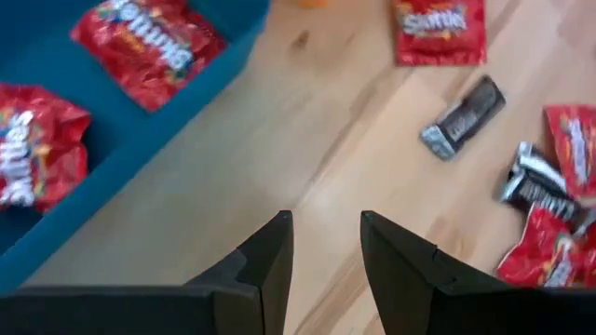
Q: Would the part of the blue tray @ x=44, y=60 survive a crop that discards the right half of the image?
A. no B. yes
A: B. yes
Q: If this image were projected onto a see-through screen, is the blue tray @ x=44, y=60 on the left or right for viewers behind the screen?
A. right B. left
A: A. right
